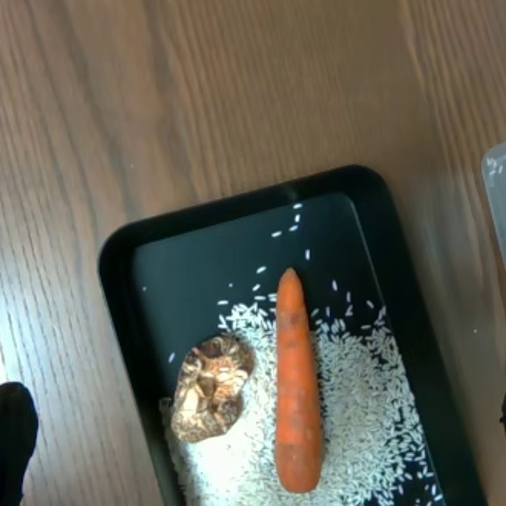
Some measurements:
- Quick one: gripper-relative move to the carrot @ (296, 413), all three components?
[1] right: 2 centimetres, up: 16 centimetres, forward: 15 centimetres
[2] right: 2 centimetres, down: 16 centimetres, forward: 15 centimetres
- [2]
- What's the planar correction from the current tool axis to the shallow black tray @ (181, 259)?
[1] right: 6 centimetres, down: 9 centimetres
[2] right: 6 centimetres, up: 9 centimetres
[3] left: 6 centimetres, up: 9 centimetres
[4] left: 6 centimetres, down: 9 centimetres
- [4]
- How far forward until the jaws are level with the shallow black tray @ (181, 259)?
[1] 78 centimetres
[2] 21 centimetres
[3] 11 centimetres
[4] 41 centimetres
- [2]
